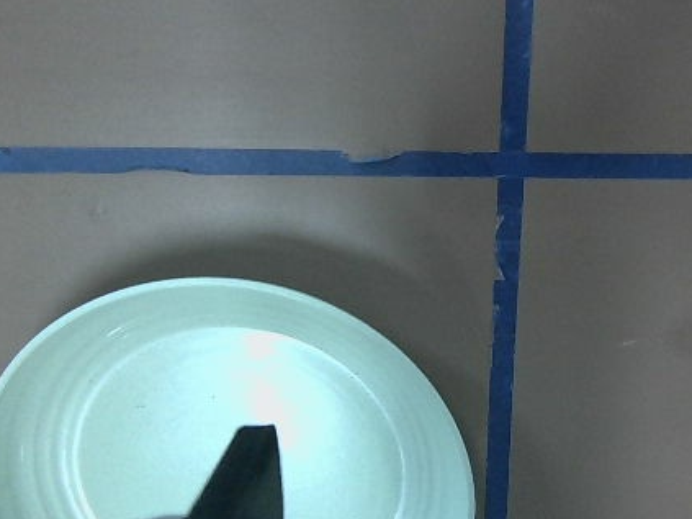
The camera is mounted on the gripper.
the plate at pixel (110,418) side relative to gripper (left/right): Left.
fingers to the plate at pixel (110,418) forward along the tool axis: 138 millimetres.
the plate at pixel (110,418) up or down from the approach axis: Down.
